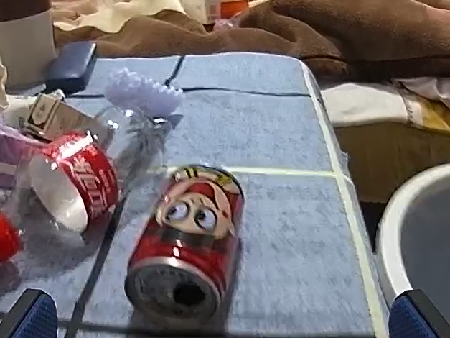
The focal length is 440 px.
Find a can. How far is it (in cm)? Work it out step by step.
Pixel: (179, 278)
Edge pixels: (145, 227), (235, 263)
Apparent span = √((235 − 145)² + (263 − 227)²) = 97 px
Actual span ≈ 4.8 cm
Distance = focal length × actual span / apparent span = 440 × 4.8 / 97 = 21.8 cm
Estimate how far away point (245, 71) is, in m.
0.52
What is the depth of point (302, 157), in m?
0.35
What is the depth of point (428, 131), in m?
0.67
